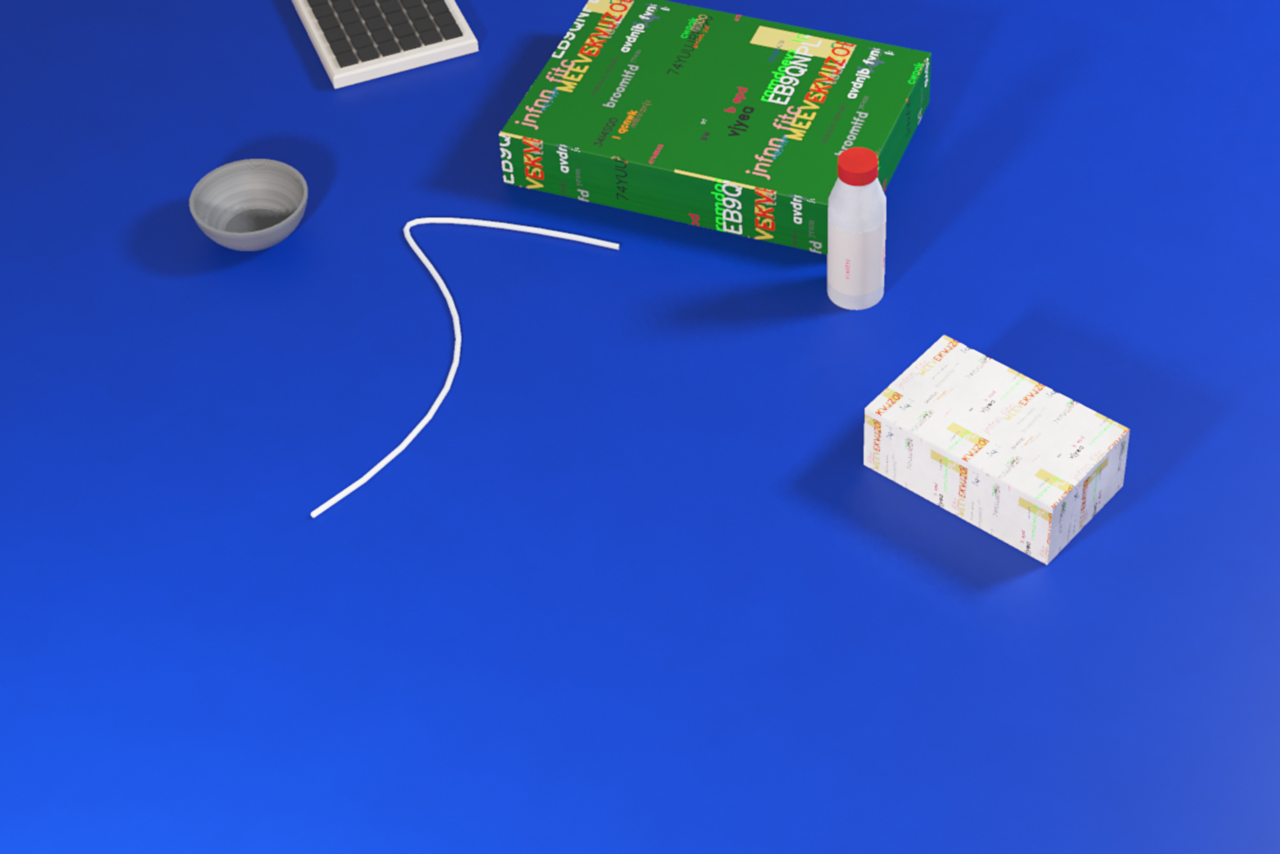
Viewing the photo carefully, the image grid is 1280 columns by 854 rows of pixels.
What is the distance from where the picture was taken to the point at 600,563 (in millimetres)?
1834

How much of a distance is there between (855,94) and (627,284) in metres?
0.254

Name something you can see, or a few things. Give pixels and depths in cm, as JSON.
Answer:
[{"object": "bowl", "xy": [249, 203], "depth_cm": 212.0}]

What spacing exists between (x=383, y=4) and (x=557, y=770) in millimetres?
852

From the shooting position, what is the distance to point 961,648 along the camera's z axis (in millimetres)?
1765

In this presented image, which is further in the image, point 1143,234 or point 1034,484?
point 1143,234

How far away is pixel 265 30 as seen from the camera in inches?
90.51

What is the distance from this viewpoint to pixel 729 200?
6.735 ft

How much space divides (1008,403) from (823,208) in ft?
0.859

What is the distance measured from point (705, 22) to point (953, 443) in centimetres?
53.7

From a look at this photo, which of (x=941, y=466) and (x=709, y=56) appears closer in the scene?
(x=941, y=466)

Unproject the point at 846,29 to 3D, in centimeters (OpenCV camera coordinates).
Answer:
(18.0, -34.6, 226.1)

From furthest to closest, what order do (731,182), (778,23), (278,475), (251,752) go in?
(778,23)
(731,182)
(278,475)
(251,752)

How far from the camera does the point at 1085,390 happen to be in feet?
6.347

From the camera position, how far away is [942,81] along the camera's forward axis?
2.204 m

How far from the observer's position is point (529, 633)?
1.792m

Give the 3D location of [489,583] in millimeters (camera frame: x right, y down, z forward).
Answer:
(-106, 110, 1826)

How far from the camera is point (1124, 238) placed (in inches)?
80.80
